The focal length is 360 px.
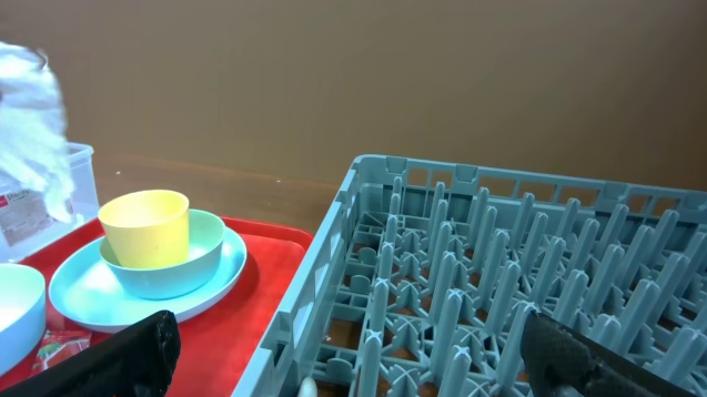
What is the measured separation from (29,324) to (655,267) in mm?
631

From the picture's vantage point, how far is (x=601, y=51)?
0.49 m

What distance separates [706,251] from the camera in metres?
0.39

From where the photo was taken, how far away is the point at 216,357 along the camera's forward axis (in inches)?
11.76

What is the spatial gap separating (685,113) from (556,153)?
0.547ft

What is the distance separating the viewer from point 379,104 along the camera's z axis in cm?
58.5

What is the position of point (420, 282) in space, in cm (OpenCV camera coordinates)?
(7.2, 9.0, 38.9)

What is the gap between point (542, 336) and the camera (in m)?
0.09

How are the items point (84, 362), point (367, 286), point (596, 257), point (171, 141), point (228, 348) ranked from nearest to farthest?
point (84, 362) → point (228, 348) → point (367, 286) → point (596, 257) → point (171, 141)

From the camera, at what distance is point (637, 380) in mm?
61

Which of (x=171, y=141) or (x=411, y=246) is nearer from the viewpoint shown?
(x=411, y=246)

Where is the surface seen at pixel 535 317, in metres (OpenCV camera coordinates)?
(0.045, 0.030, 0.090)

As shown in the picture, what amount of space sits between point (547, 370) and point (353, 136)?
21.79 inches

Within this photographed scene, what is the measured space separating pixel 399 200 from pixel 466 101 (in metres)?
0.21

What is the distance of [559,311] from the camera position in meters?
0.33

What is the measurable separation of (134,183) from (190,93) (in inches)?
7.32

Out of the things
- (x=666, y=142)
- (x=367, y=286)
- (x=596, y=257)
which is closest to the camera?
(x=367, y=286)

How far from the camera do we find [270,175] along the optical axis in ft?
2.19

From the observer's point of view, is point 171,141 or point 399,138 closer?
point 399,138

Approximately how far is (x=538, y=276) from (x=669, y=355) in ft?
0.39

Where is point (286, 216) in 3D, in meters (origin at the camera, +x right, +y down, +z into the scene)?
(-0.098, 0.027, 0.530)

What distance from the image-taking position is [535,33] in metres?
0.50

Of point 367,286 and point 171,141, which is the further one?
point 171,141
